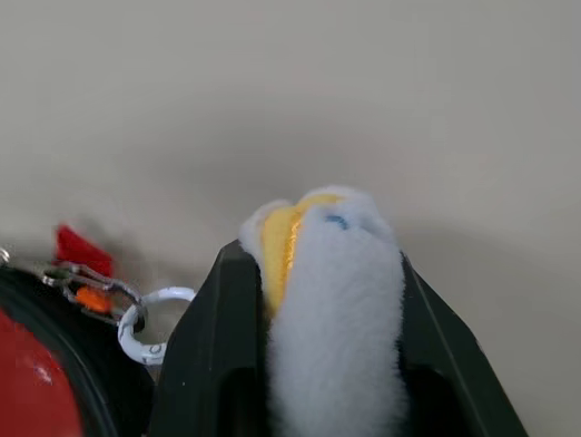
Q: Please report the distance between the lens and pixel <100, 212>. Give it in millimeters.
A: The camera is 150 millimeters from pixel <100, 212>.
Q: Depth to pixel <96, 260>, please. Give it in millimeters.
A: That's 139 millimeters.
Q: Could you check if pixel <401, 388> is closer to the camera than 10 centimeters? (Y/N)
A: Y.
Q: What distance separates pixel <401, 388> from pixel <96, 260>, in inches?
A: Roughly 4.3 inches in a straight line.
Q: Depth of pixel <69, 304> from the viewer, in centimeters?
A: The camera is 12.9 centimeters from pixel <69, 304>.
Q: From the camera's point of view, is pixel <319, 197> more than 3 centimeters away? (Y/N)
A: Y.
